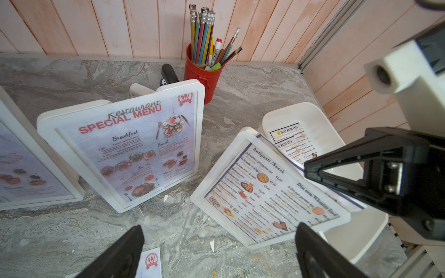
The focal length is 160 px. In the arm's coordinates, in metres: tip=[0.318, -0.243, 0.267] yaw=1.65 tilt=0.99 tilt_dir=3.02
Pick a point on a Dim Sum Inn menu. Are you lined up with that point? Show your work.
Dim Sum Inn menu: pixel (270, 192)
Where the gripper would land if it went straight down: (182, 230)
Error right in the picture ≈ 0.100 m
Error up in the picture ≈ 0.043 m
Picture right, in the arm's axes = (cos(yaw), sin(yaw)) = (cos(1.65), sin(1.65)) = (-0.079, 0.997)
Picture up, in the arm's axes = (-sin(yaw), cos(yaw)) = (-0.997, -0.079)
Move = error right · picture right + error up · picture up = 0.100 · (-0.079, 0.997) + 0.043 · (-0.997, -0.079) = (-0.051, 0.096) m
Goal = tip + move = (0.318, -0.243) + (-0.051, 0.096) = (0.267, -0.147) m
Distance to move = √((-0.051)² + 0.096²) = 0.109 m
Lined up (within 0.02 m)? 0.109 ≥ 0.02, so no
